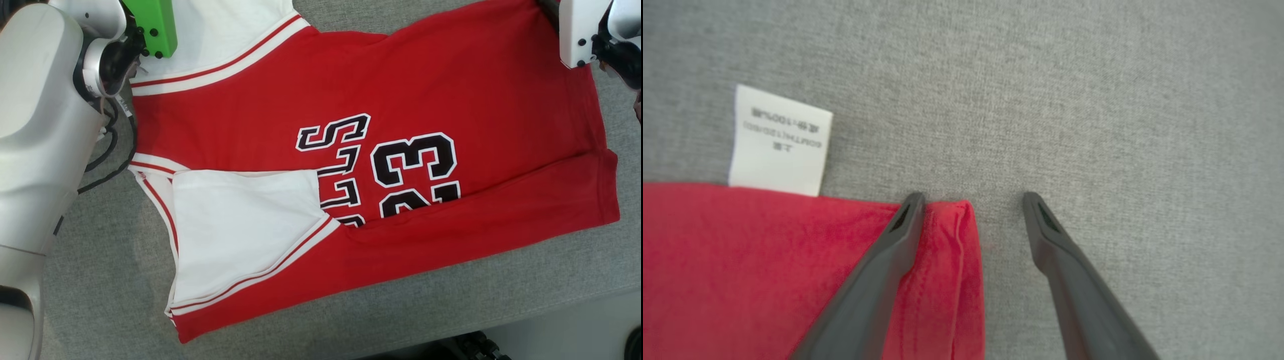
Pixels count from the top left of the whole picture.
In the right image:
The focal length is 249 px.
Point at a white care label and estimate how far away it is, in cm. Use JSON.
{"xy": [778, 140], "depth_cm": 7.9}
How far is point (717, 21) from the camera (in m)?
0.080
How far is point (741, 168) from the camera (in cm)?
7.9
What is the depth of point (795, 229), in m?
0.086
